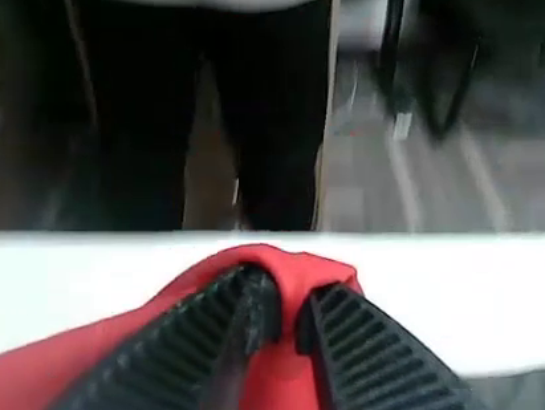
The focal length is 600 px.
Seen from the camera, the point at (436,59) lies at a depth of 209.9 centimeters.
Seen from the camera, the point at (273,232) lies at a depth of 111.8 centimeters.
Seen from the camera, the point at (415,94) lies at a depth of 198.5 centimeters.
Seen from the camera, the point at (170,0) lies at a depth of 76.8 centimeters.
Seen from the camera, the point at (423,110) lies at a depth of 192.9 centimeters.
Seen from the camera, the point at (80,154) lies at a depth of 182.9 centimeters.
